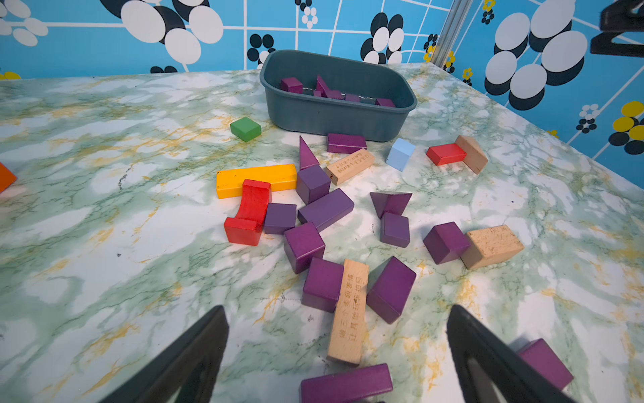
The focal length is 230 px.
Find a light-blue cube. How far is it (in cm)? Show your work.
Position in the image: (403, 148)
Opposite edges: (393, 166), (406, 141)
Size in pixels = √((406 - 393)² + (166 - 141)²) = 28 px
Real size ≈ 4.0 cm
Distance from the camera = focal length · real size / size in pixels = 230 · 4.0 / 28 = 32.9 cm
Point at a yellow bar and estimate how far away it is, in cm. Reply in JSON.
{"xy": [280, 175], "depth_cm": 27.6}
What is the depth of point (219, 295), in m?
0.192
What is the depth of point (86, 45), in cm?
35.3
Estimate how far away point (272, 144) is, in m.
0.336
